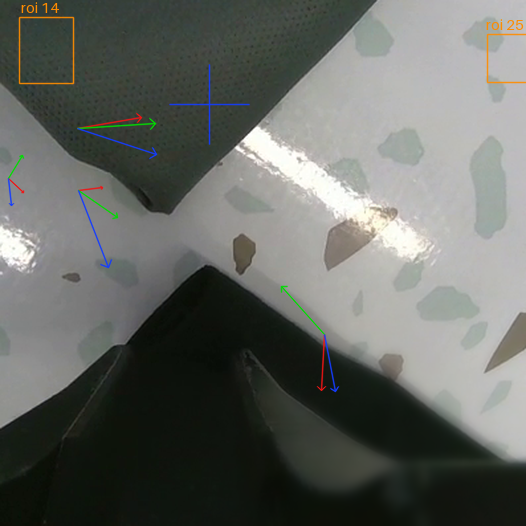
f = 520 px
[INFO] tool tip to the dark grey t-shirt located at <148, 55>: 3 inches.
